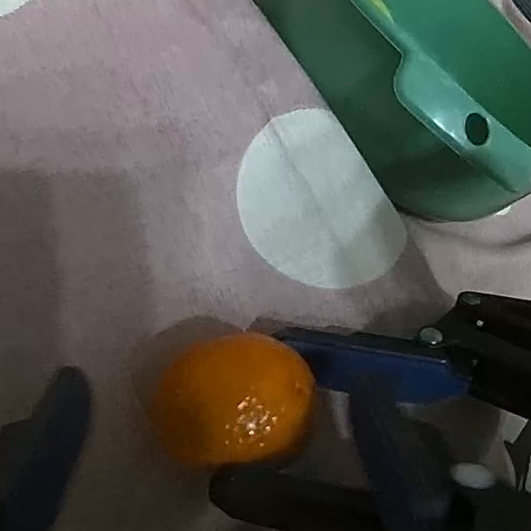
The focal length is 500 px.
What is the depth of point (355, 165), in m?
0.18
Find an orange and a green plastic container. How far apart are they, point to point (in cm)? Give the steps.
Orange: at (232, 400), depth ≈ 11.1 cm
Green plastic container: at (449, 106), depth ≈ 15.9 cm
Difference in the image plane ≈ 11.5 cm
Depth difference = 15.9 - 11.1 = 4.8 cm
Distance = √(difference in the image plane² + depth difference²) = √(11.5² + 4.8²) = 12.5 cm
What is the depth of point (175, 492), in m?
0.13
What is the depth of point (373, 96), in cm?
18.3
